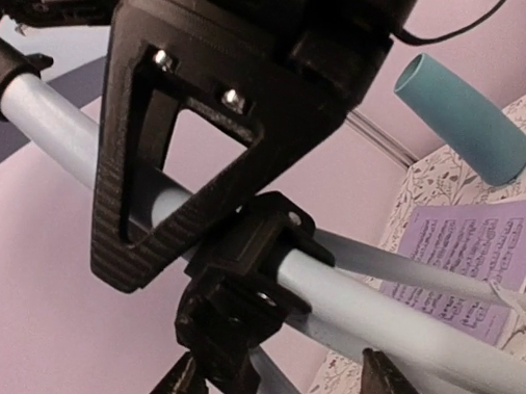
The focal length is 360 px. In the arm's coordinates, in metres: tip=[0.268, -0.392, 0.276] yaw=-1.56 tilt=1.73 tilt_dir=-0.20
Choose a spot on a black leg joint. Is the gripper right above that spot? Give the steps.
Black leg joint: at (245, 330)
Spot straight below the gripper: (284, 368)
Error right in the image ≈ 0.007 m, after correcting for the viewing angle (in raw pixels, the point is left of the landing spot)
Error up in the image ≈ -0.004 m
Image right, in the arm's axes = (cos(yaw), sin(yaw)) = (cos(-1.56), sin(-1.56)) = (0.011, -1.000)
Image up, in the arm's axes = (-sin(yaw), cos(yaw)) = (1.000, 0.011)
Move = error right × image right + error up × image up = 0.007 × (0.011, -1.000) + (-0.004) × (1.000, 0.011) = (-0.004, -0.007) m
New position = tip + move = (0.268, -0.392) + (-0.004, -0.007) = (0.264, -0.399) m
Distance to move = √((-0.004)² + (-0.007)²) = 0.008 m
Lined up (within 0.02 m)? 0.008 < 0.02, so yes
